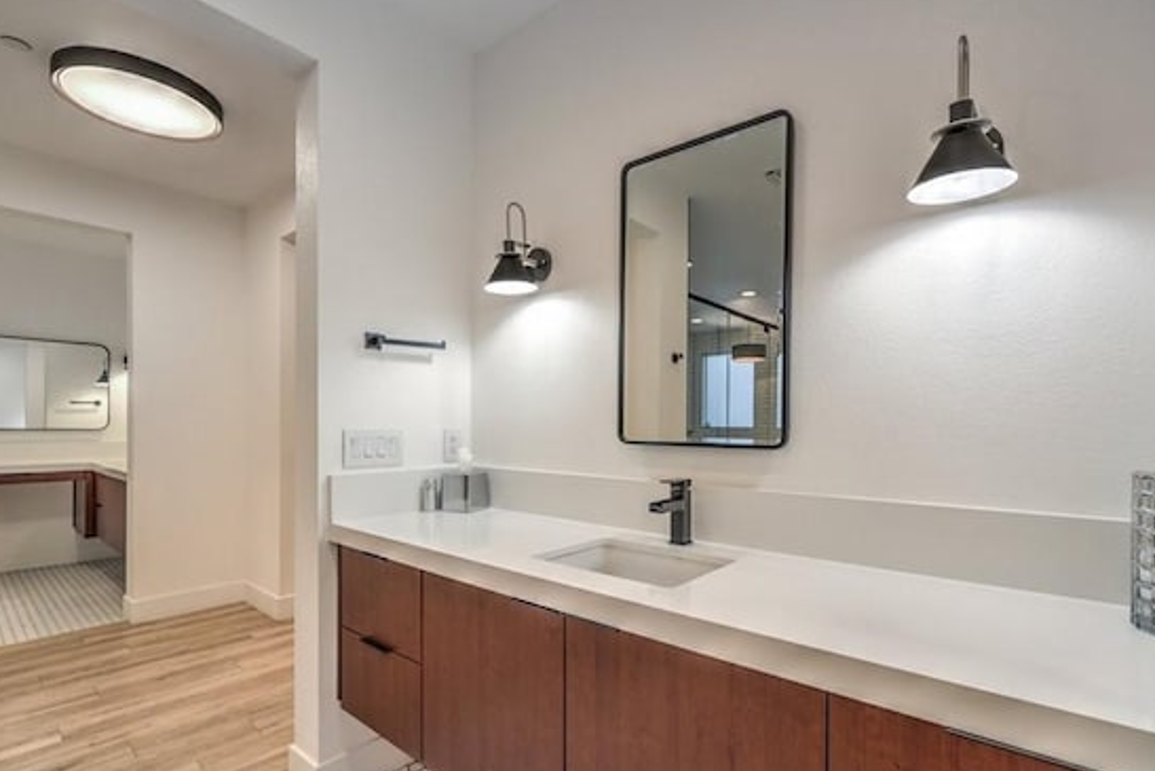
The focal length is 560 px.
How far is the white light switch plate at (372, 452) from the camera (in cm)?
188.2
